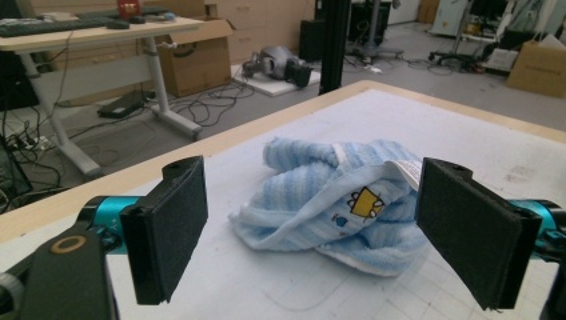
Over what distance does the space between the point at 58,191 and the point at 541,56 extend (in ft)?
11.321

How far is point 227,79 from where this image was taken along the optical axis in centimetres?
255.2

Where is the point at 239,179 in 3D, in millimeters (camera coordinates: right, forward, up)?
(-51, 340, -23)

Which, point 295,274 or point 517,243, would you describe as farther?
point 295,274

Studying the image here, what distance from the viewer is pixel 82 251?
2.31 inches

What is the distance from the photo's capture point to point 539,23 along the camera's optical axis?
275.1 centimetres

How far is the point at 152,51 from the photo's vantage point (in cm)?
168.9

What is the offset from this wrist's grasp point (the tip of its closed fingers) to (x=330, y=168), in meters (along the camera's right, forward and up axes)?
(0.031, 0.139, 0.000)

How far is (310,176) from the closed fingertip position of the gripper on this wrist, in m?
0.138

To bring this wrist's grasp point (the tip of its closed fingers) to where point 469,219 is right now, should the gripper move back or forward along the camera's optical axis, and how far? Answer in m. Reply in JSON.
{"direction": "back", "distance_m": 0.038}

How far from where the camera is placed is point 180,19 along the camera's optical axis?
58.67 inches

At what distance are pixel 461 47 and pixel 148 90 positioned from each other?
3.490m

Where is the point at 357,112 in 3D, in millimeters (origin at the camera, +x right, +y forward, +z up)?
(129, 505, 83)

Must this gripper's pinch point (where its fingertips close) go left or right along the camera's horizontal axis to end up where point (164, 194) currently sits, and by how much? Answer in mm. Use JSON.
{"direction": "left", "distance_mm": 40}

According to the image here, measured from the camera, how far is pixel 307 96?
91.06 inches

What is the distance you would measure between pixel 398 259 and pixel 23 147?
6.811 ft

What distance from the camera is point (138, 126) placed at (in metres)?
1.870

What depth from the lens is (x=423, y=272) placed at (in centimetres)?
23.6

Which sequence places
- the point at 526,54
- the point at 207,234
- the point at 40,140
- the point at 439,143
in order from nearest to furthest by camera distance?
the point at 207,234 → the point at 439,143 → the point at 40,140 → the point at 526,54

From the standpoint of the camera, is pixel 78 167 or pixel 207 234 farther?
pixel 78 167

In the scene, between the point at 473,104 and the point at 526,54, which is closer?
the point at 473,104

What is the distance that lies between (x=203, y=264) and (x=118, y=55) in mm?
2234

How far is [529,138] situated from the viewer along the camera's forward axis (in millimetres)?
434

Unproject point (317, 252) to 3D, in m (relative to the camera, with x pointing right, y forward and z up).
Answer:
(0.029, 0.253, -0.081)

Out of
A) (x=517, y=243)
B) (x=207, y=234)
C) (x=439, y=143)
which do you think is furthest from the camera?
(x=439, y=143)

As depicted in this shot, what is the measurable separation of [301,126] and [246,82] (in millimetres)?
2173

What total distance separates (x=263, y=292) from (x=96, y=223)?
0.171m
